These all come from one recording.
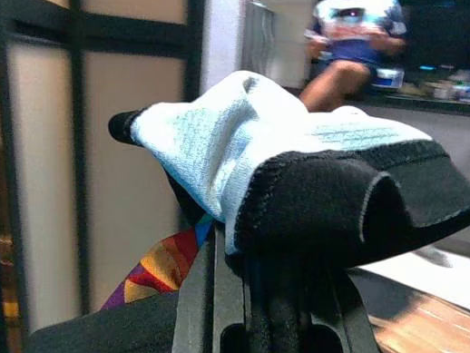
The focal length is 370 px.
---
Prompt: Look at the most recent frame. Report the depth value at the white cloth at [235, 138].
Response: 9.2 cm.

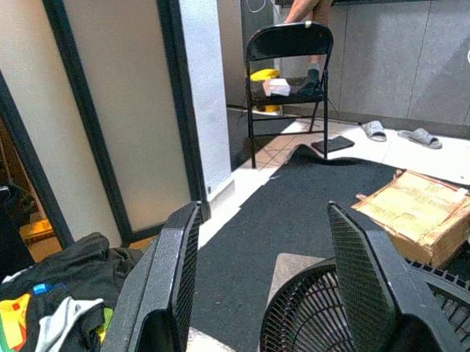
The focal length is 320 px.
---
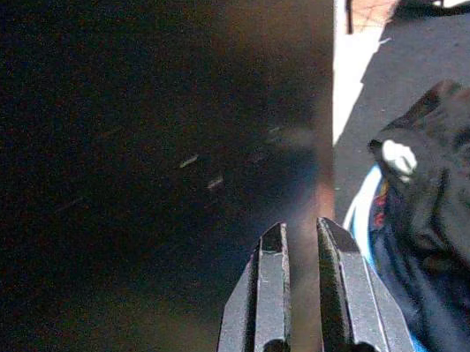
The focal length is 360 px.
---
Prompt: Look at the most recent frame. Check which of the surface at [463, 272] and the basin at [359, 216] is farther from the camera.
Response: The basin at [359, 216].

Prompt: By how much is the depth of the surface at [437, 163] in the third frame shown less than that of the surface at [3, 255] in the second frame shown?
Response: 24.4 cm.

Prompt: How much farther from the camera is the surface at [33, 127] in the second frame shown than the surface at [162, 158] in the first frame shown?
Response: 73.5 cm.

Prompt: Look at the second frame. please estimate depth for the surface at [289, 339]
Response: 43.2 cm.

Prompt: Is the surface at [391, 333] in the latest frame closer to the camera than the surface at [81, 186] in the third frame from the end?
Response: Yep.

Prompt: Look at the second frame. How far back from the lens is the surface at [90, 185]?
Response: 103.4 cm.

